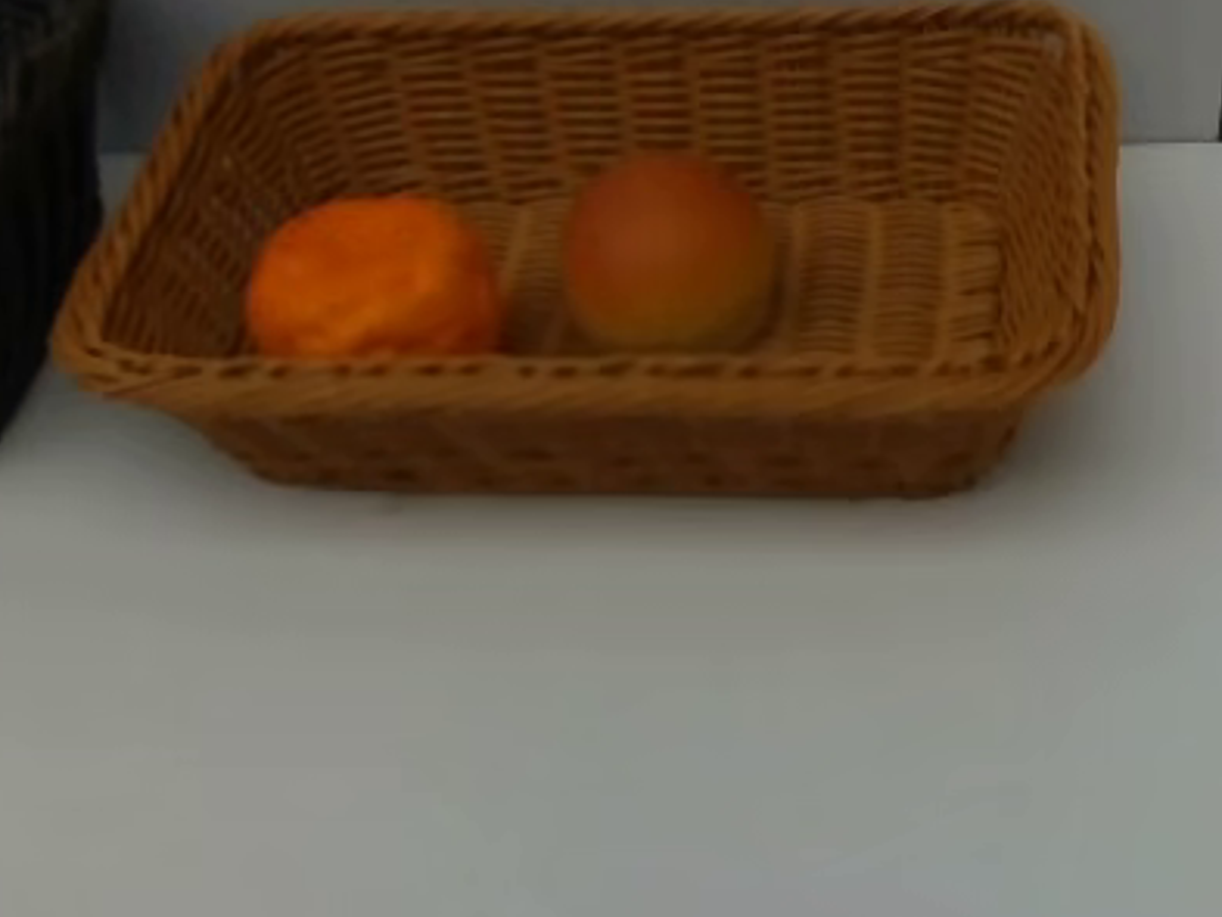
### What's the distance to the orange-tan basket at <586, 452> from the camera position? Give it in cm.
It's roughly 53.6 centimetres from the lens.

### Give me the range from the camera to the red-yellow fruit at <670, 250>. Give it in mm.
The red-yellow fruit at <670, 250> sits about 555 millimetres away.

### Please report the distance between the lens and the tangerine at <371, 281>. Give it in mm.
Its depth is about 532 millimetres.

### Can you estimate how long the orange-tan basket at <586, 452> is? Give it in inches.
Best guess, 11.5 inches.

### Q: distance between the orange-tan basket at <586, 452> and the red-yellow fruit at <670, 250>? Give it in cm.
About 6.9 centimetres, straight-line.

